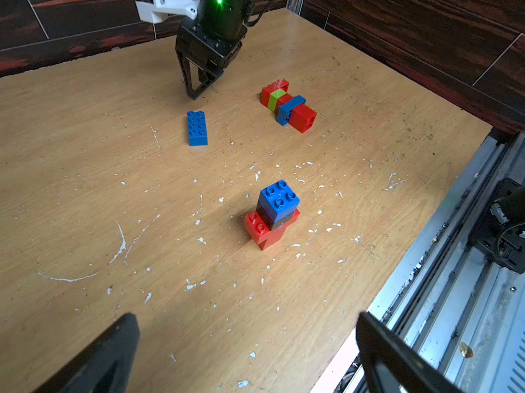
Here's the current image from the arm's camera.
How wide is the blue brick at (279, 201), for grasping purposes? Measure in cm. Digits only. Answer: 3.5
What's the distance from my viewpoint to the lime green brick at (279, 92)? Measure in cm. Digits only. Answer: 45.3
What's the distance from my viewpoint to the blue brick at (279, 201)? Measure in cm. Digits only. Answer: 23.4
